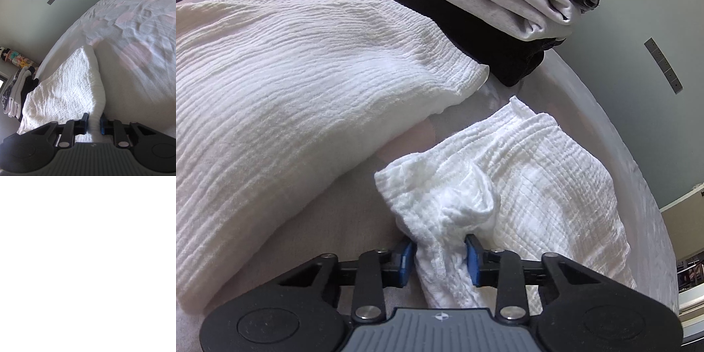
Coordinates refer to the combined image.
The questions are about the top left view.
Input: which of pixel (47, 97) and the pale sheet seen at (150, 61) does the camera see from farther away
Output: Pixel (47, 97)
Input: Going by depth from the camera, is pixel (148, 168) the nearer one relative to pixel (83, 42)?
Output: Yes
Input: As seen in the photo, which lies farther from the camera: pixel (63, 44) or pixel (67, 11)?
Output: Pixel (67, 11)
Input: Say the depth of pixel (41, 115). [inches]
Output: 11.2 inches
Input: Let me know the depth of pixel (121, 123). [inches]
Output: 3.4 inches
